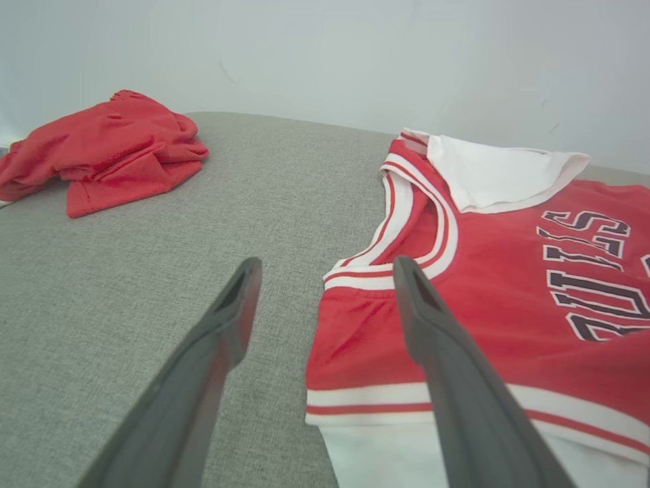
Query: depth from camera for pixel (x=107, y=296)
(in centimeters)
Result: 20.4 cm
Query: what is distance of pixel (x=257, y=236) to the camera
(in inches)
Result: 9.7 in
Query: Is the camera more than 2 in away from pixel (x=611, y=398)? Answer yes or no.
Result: Yes
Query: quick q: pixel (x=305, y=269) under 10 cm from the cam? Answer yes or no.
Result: No
